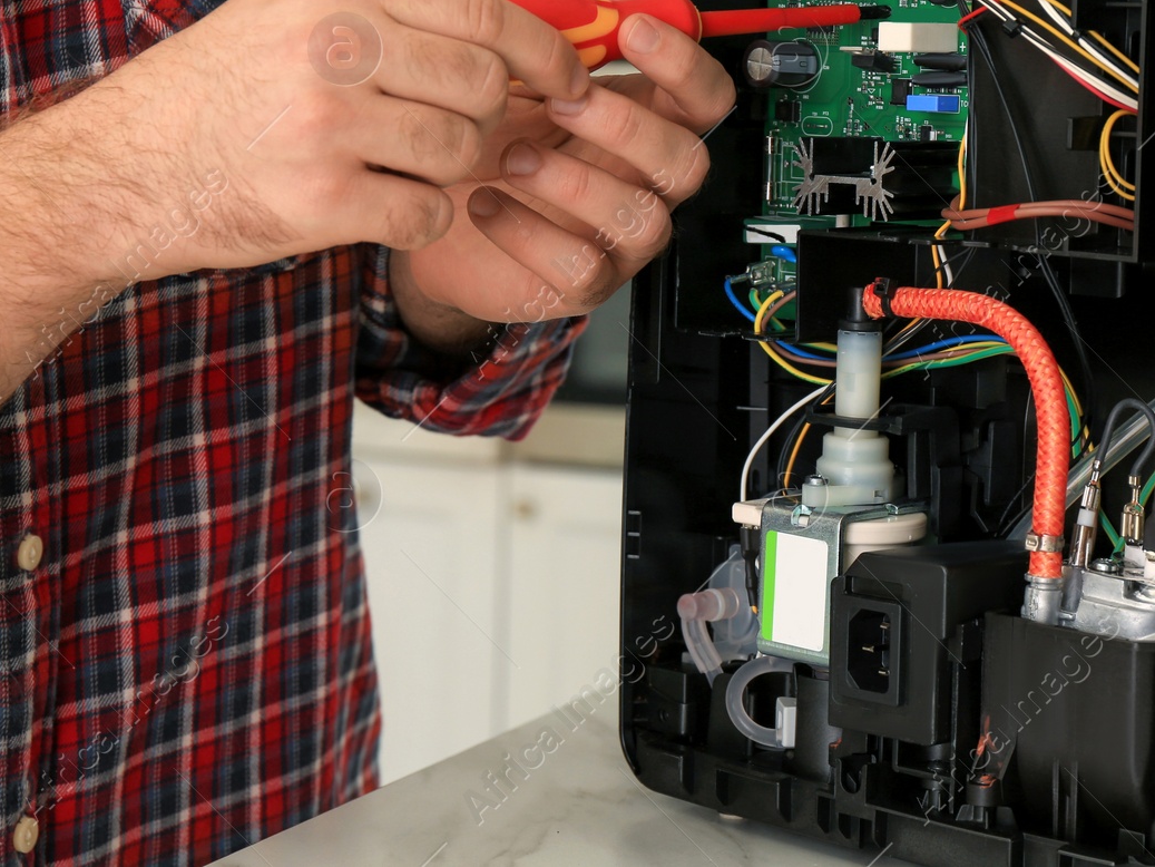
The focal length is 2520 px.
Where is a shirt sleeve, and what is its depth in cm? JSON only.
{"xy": [461, 381], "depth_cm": 115.1}
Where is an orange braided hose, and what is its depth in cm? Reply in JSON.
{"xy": [1039, 390], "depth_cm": 88.4}
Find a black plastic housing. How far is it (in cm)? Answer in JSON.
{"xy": [912, 634], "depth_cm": 88.6}
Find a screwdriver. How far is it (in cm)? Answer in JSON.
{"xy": [668, 10], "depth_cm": 92.5}
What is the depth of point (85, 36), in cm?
103.1
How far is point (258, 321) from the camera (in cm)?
108.5
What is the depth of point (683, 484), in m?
0.995
